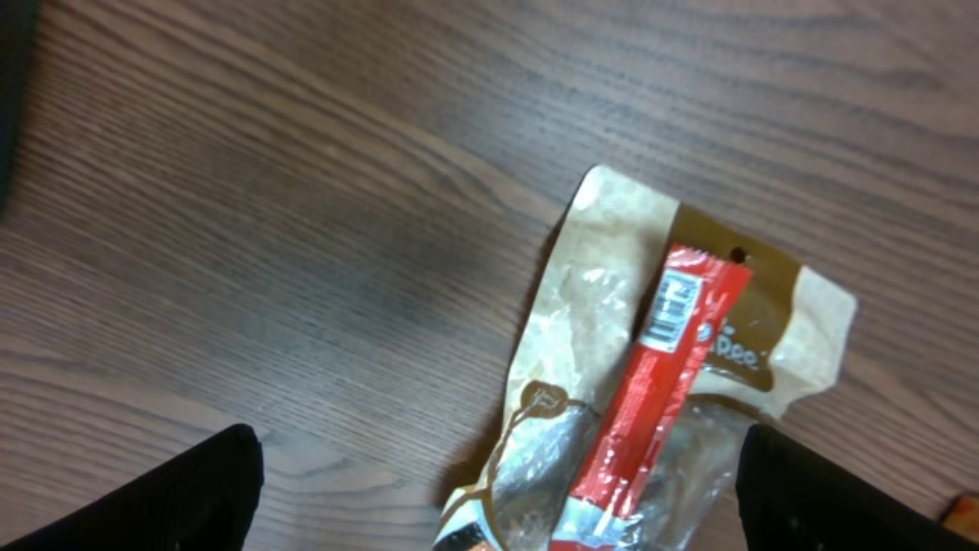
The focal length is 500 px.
Operator: How far past the fingertips, in the pointing direction, is the barcode at (678, 293) in cm? A rough figure will do.
Robot: 10
Operator: How far are the gripper fingertips from the snack pouch at (776, 351) in cm? A rough figure will do.
Robot: 18
Operator: Give me the side offset to the barcode at (678, 293), measured from the fingertips. (in cm) A rough figure will do.
Robot: 7 to the right
